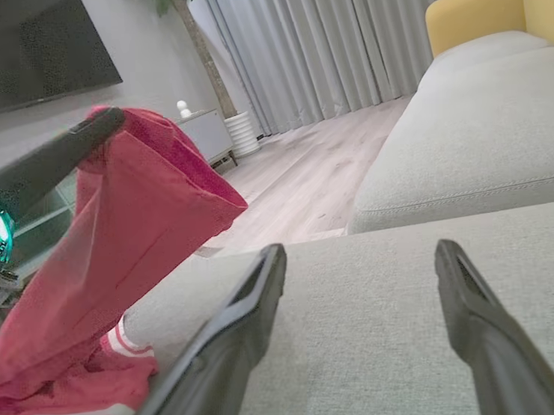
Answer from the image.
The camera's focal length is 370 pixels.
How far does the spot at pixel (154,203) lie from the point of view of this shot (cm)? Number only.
24.8
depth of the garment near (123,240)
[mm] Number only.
251
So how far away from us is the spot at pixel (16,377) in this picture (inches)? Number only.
11.3
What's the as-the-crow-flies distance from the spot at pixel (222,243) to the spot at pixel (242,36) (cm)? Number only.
285.6
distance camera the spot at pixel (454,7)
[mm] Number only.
2268
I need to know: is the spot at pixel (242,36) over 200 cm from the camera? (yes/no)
Yes
